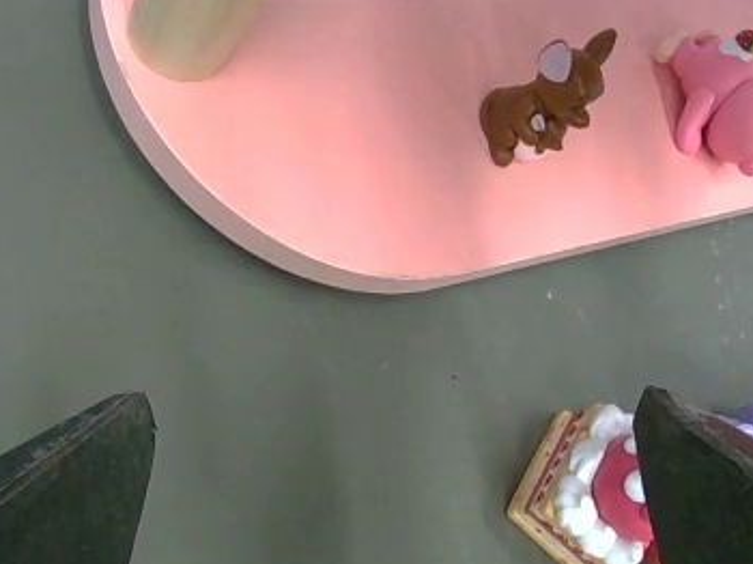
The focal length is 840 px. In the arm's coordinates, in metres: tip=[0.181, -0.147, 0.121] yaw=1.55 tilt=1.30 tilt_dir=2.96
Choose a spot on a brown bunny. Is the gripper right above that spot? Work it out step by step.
Brown bunny: pixel (530, 115)
Where the gripper would land: (203, 498)
Offset right in the image ≈ 0.084 m
Offset up in the image ≈ 0.126 m
Image right, in the arm's axes = (cos(yaw), sin(yaw)) = (cos(1.55), sin(1.55)) = (0.021, 1.000)
Image up, in the arm's axes = (-sin(yaw), cos(yaw)) = (-1.000, 0.021)
Move = offset right × image right + offset up × image up = 0.084 × (0.021, 1.000) + 0.126 × (-1.000, 0.021) = (-0.124, 0.087) m
New position = tip + move = (0.181, -0.147) + (-0.124, 0.087) = (0.057, -0.060) m
Distance to move = √((-0.124)² + 0.087²) = 0.151 m
Lined up (within 0.02 m)? 0.151 ≥ 0.02, so no
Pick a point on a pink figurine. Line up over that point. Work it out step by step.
Pink figurine: pixel (741, 115)
Where the gripper would land: (203, 498)
Offset right in the image ≈ 0.188 m
Offset up in the image ≈ 0.158 m
Image right, in the arm's axes = (cos(yaw), sin(yaw)) = (cos(1.55), sin(1.55)) = (0.021, 1.000)
Image up, in the arm's axes = (-sin(yaw), cos(yaw)) = (-1.000, 0.021)
Move = offset right × image right + offset up × image up = 0.188 × (0.021, 1.000) + 0.158 × (-1.000, 0.021) = (-0.154, 0.191) m
New position = tip + move = (0.181, -0.147) + (-0.154, 0.191) = (0.027, 0.044) m
Distance to move = √((-0.154)² + 0.191²) = 0.245 m
Lined up before moving (within 0.02 m)? 0.245 ≥ 0.02, so no
